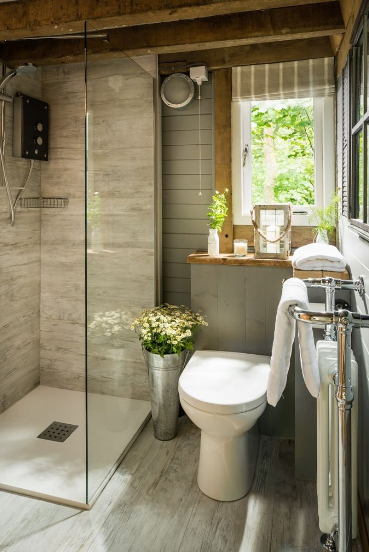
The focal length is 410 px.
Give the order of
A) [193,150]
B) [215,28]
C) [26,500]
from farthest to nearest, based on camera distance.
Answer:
[193,150] → [215,28] → [26,500]

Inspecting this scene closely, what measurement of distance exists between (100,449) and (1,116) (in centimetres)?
202

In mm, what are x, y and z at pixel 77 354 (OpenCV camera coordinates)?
(-773, 568, 2945)

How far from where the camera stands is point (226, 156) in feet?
8.43

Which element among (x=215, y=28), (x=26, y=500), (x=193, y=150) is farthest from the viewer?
(x=193, y=150)

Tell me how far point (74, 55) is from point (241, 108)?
1042 millimetres

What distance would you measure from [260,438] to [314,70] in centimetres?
219

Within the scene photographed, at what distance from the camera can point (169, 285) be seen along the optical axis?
2.76 meters

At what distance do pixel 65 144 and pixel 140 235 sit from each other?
942mm

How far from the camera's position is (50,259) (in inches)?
115

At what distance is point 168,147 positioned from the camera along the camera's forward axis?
2.67 meters

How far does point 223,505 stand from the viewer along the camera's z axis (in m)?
1.85

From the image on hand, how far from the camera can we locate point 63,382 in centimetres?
300

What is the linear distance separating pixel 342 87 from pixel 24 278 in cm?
229

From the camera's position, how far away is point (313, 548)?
1.60 m

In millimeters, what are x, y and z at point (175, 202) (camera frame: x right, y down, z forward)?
(-60, -488, 2691)

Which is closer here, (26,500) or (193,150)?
(26,500)

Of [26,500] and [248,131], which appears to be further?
[248,131]

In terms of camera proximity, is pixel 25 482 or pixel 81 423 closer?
pixel 25 482

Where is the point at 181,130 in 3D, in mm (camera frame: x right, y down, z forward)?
(-19, -945, 2639)

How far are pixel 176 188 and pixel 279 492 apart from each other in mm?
1842

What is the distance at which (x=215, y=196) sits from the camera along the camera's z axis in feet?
8.29

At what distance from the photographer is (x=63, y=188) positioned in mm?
2840
